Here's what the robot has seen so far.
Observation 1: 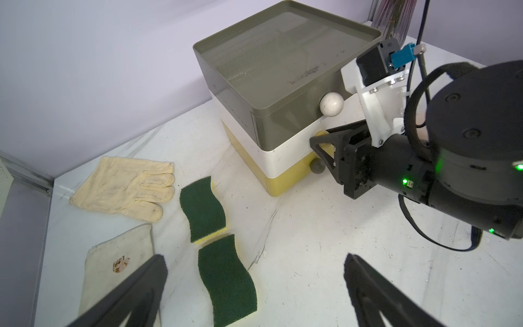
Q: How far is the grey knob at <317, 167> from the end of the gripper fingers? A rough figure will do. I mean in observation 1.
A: 28 centimeters, roughly.
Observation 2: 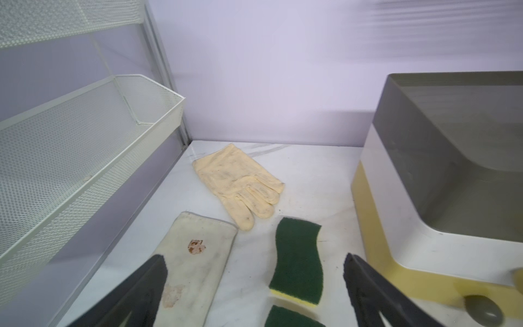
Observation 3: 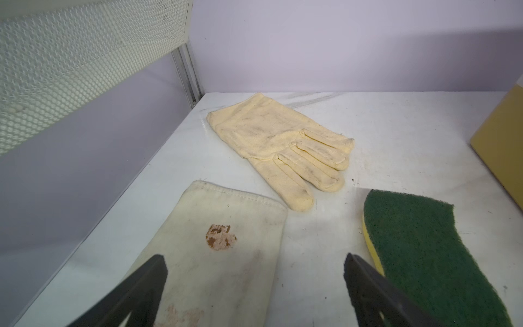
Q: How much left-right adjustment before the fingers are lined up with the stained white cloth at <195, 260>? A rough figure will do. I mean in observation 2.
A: Best guess: 10 centimeters to the left.
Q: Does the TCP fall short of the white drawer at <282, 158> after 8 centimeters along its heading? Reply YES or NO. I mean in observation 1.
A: YES
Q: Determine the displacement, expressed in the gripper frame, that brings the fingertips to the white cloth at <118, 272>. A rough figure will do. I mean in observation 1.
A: Move the gripper 25 centimeters to the left, 23 centimeters down and 15 centimeters forward.
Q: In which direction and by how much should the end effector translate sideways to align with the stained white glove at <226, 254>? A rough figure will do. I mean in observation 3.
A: That's 3 centimeters to the left.
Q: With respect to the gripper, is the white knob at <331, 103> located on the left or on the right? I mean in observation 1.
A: Right for the white knob at <331, 103>.
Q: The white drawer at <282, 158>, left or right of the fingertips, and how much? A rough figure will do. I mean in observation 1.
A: 4 centimeters to the right, approximately.
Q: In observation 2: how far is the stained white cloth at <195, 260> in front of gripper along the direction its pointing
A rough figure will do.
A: Around 14 centimeters forward.
